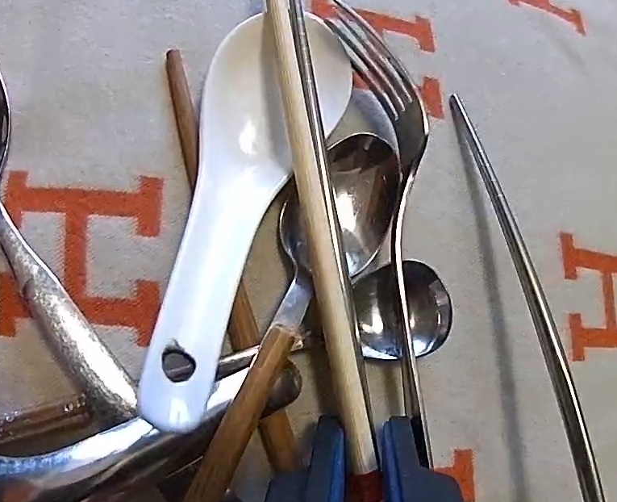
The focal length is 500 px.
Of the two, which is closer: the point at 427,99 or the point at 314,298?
the point at 314,298

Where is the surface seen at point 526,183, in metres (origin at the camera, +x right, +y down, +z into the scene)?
(0.074, -0.025, 0.158)

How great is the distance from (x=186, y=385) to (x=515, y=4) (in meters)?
0.197

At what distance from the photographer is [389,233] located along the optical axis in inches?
5.32

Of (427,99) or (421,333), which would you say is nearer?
(421,333)

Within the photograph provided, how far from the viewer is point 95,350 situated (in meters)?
0.110

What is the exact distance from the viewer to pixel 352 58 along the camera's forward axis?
0.145 meters

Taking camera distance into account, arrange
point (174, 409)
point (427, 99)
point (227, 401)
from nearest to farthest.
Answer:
point (174, 409)
point (227, 401)
point (427, 99)

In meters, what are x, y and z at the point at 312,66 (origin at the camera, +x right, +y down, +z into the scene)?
(0.000, -0.052, 0.134)

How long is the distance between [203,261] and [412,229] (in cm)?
6.6

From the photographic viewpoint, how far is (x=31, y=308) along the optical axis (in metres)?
0.111

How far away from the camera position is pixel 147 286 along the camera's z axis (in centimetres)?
12.1

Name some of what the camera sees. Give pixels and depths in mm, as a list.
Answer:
- cloth (518, 28): 179 mm
- bamboo chopstick (312, 212): 120 mm

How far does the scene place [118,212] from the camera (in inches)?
4.87

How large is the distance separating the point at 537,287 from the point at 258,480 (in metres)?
0.103

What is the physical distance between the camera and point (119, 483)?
3.59 inches

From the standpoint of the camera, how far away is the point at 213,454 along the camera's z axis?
98 millimetres

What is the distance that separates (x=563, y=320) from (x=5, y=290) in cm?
16.8
